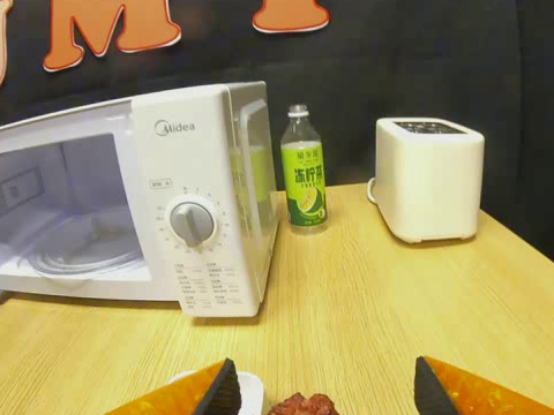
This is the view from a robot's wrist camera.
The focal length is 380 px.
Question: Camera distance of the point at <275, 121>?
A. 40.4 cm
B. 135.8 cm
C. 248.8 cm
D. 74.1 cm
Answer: D.

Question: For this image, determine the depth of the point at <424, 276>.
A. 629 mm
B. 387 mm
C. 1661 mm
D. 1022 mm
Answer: B.

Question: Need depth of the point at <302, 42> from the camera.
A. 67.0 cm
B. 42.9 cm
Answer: A.

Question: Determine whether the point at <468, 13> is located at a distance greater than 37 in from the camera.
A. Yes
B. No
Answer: B.

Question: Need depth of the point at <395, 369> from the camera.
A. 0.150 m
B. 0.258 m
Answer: B.

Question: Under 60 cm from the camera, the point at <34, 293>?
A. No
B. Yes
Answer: B.

